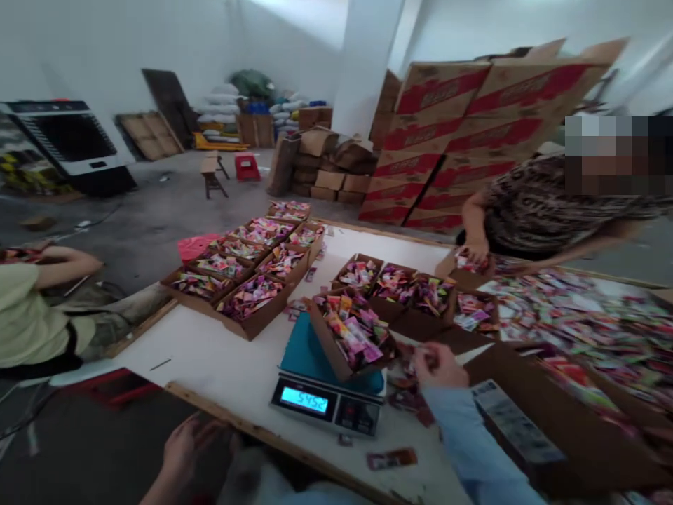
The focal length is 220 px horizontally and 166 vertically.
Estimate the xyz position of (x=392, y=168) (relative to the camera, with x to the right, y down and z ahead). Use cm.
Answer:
(51.2, -106.1, 222.3)

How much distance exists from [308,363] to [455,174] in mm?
2287

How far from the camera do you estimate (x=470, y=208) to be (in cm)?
111.1

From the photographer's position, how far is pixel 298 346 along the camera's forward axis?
2.086 ft

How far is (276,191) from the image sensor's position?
119.79 inches

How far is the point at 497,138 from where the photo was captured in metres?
1.792

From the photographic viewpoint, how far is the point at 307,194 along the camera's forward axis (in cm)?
327.0

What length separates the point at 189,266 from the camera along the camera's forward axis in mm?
720

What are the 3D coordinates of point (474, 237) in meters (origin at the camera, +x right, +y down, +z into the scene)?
(0.587, -0.086, 1.087)

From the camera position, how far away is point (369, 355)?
17.84 inches

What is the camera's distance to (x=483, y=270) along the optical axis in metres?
1.033

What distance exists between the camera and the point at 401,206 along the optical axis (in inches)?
101.40

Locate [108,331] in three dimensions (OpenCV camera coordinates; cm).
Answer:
(-86.9, 40.4, 69.7)

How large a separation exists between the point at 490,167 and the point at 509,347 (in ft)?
6.655
